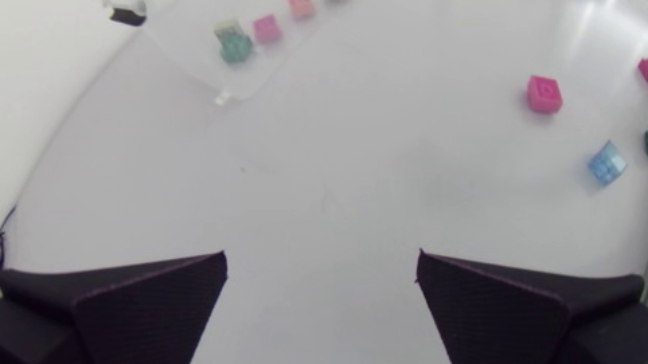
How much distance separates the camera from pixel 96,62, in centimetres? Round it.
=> 46cm
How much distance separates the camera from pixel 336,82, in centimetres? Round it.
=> 32cm
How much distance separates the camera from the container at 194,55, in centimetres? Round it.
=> 40cm
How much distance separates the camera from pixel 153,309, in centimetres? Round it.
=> 6cm
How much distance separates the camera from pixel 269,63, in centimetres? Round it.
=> 35cm
